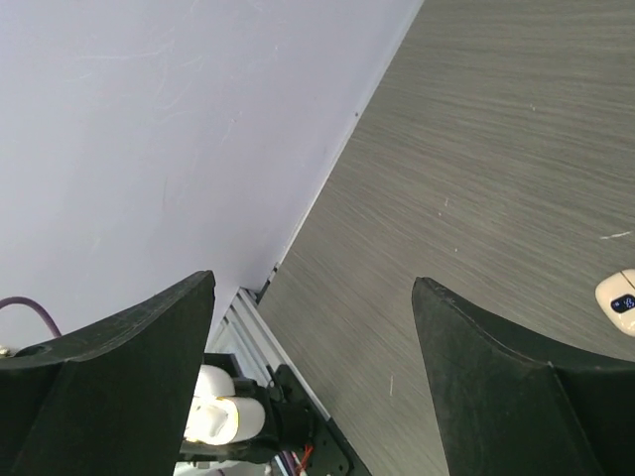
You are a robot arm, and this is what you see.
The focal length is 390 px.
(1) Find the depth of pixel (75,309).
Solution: 637 millimeters
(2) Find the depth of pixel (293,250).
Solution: 704 millimeters
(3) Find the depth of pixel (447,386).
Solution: 109 millimeters
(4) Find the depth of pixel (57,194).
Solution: 547 millimeters
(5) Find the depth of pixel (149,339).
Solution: 93 millimeters
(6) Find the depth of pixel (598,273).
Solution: 360 millimeters
